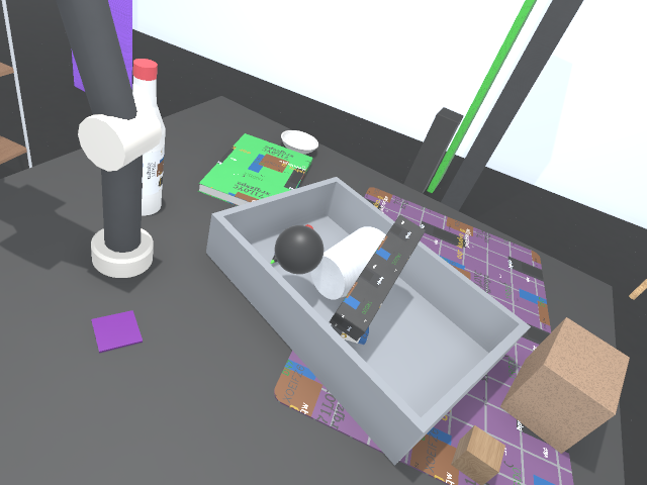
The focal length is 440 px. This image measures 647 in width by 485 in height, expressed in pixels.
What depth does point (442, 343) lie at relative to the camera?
0.654 m

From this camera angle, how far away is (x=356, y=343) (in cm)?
60.8

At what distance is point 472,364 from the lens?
64.0cm

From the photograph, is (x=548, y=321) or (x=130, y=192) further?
(x=548, y=321)

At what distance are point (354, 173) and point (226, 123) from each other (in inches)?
12.13

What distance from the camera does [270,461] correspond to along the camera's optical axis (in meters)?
0.460

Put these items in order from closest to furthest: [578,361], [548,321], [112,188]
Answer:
[112,188] → [578,361] → [548,321]

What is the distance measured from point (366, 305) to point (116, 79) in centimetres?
37.7

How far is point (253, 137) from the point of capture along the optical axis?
93.7 centimetres

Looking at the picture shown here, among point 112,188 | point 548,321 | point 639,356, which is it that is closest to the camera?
point 112,188

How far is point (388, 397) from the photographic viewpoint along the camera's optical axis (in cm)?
47.0

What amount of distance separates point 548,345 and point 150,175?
0.595m

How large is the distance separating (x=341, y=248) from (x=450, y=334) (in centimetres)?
21.1

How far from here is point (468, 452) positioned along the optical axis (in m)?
0.494

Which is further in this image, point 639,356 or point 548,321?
point 639,356

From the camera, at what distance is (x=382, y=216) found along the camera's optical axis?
729 mm

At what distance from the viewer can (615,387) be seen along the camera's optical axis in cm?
54.5

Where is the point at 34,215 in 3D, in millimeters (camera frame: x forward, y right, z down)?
(619, -422, -39)

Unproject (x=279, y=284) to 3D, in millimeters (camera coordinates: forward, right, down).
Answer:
(548, -55, 52)

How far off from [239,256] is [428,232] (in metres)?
0.418

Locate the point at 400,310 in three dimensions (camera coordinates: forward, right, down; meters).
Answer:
(0.681, 0.115, 0.102)

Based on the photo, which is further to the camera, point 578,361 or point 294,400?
point 578,361

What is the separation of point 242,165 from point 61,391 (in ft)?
1.688
